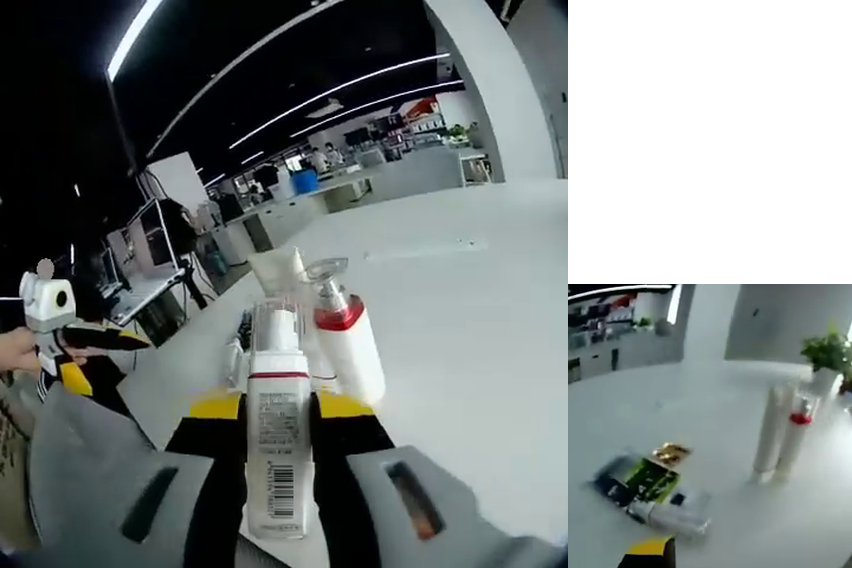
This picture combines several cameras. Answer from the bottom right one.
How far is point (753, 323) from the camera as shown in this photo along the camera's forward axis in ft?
9.723

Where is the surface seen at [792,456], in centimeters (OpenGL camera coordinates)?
(14.3, -5.3, -32.2)

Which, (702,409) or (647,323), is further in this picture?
(647,323)

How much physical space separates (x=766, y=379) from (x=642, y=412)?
0.649 meters

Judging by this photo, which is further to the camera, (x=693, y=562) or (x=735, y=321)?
(x=735, y=321)

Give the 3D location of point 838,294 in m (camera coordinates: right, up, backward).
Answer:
(1.421, 1.791, -1.753)

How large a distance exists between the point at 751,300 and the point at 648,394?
10.066ft

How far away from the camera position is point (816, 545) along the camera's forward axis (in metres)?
0.219

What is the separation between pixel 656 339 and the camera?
4.008 feet

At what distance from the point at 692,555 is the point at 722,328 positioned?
3027mm

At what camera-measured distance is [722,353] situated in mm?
3050

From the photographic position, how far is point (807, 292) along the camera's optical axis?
208.6 cm

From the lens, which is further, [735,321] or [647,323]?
[647,323]

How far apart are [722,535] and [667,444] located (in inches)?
9.36

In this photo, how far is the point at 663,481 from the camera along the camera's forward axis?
0.333m

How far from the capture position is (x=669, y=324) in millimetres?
3411

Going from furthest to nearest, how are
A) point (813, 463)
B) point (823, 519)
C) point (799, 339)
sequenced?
point (799, 339), point (813, 463), point (823, 519)

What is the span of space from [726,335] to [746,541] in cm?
306.7

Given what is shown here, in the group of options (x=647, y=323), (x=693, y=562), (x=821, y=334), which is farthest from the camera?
(x=647, y=323)

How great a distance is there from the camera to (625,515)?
0.883ft

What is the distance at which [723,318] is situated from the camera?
266.4cm

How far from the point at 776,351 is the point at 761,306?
33.10 inches

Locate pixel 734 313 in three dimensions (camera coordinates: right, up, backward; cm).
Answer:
(26.5, 188.8, -295.4)
